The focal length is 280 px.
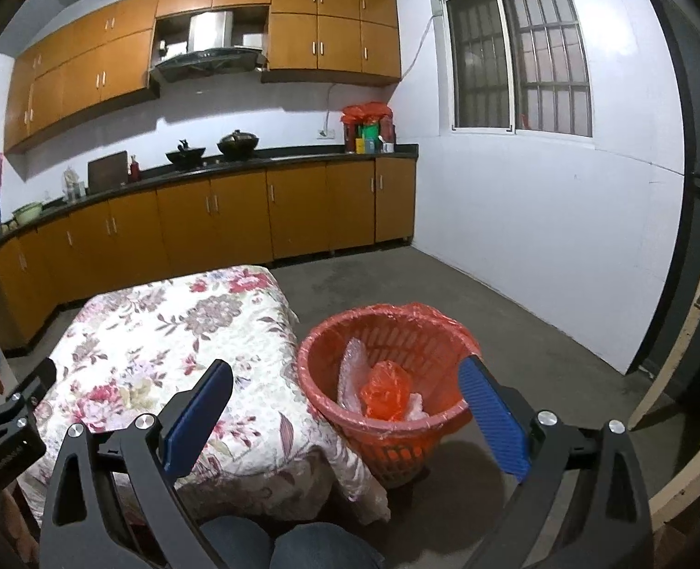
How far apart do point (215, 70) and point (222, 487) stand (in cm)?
245.5

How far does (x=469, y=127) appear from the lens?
1701mm

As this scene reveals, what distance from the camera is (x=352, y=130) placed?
219.6 centimetres

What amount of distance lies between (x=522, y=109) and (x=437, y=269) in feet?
4.122

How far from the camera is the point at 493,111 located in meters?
1.468

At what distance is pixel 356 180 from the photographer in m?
1.959

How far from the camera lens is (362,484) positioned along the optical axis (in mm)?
304

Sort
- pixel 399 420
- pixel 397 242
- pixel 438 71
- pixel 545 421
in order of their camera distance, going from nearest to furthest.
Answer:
pixel 545 421
pixel 399 420
pixel 438 71
pixel 397 242

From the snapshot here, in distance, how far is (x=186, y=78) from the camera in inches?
60.27

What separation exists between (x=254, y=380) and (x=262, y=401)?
0.142 feet

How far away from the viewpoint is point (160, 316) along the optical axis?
500 mm

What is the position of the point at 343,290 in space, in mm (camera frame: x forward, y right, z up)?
(1698, -38, -33)

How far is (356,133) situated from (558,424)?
2.535 meters

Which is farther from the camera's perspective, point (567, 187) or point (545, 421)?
point (567, 187)

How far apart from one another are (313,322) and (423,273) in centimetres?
88.1

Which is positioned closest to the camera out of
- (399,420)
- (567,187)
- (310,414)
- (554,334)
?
(310,414)

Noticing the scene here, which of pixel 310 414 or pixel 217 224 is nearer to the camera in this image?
pixel 310 414

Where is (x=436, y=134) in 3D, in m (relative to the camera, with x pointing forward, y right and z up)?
(1.794, 0.629, 1.084)

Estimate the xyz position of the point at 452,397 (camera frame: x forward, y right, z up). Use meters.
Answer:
(0.430, 0.173, -0.190)

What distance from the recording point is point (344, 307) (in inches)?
59.98

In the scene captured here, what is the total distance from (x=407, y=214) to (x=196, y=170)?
1622 mm

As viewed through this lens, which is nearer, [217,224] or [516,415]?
[516,415]

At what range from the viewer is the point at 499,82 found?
4.380ft
